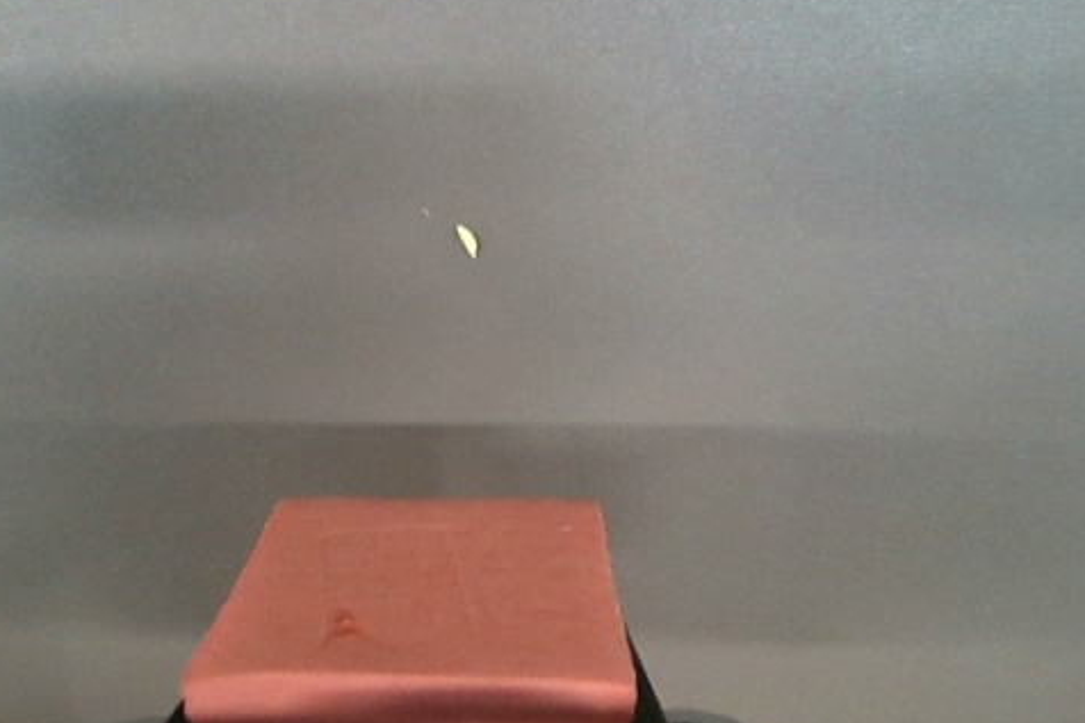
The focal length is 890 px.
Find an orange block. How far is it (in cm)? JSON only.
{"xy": [409, 683], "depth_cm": 11.6}
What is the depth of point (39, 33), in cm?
19.8
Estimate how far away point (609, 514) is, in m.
0.232
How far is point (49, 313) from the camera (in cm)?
21.9
